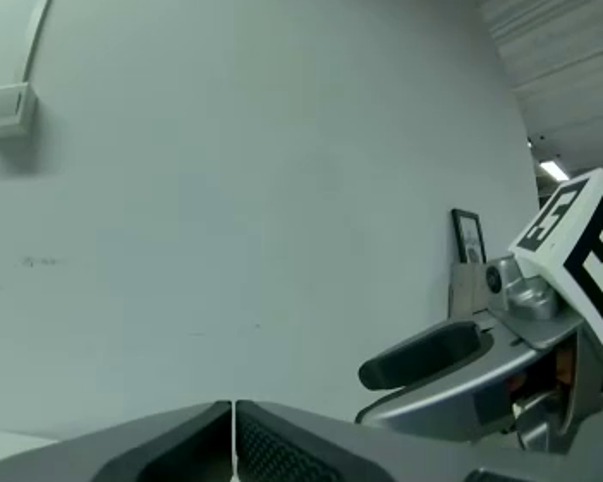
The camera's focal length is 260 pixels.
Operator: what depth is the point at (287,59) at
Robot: 54.7 centimetres.
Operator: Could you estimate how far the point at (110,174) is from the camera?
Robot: 35.3 centimetres.
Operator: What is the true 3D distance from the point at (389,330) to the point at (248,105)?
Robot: 57.7 centimetres.
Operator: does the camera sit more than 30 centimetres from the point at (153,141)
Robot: Yes.
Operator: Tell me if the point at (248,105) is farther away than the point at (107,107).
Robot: Yes.
